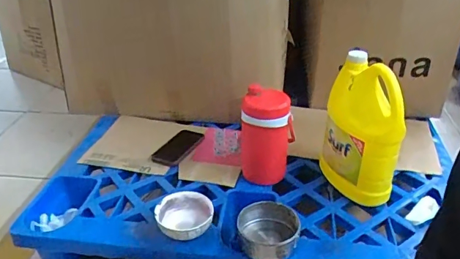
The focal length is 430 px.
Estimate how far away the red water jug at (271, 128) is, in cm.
99.9
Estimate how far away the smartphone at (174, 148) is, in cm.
116.2
